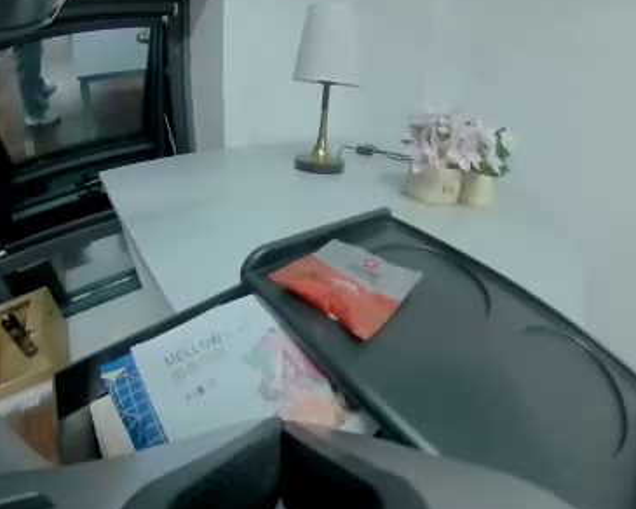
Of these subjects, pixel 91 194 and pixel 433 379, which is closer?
pixel 433 379

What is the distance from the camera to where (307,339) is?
115 mm

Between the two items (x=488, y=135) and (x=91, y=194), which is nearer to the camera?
(x=488, y=135)

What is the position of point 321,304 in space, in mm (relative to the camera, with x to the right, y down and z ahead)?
(2, 24, 126)

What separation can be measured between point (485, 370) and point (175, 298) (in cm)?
23.4

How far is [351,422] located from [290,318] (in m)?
0.055

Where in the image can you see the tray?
(535, 370)

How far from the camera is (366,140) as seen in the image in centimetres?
113.2

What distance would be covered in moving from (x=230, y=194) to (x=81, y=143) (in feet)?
4.511

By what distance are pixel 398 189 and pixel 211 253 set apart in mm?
455

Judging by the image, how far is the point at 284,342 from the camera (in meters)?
0.123

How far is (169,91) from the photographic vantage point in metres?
0.876

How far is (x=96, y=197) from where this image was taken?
3.178 ft

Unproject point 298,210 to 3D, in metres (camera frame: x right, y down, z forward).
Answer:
(-0.030, -0.071, 0.417)

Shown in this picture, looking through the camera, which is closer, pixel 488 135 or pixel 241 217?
pixel 241 217

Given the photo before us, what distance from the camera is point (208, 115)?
86.7cm

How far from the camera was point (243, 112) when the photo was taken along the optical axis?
0.833 meters

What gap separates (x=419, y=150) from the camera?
481 millimetres
